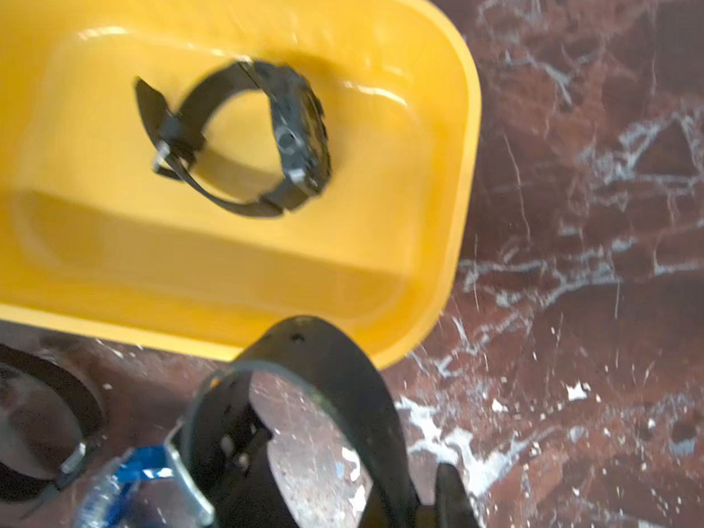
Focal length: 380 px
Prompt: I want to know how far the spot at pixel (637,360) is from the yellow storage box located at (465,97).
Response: Approx. 18.6 centimetres.

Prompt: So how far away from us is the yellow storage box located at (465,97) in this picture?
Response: Approx. 16.9 centimetres.

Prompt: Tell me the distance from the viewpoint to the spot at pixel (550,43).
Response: Approx. 23.1 centimetres.

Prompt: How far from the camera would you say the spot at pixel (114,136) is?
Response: Approx. 24.1 centimetres.

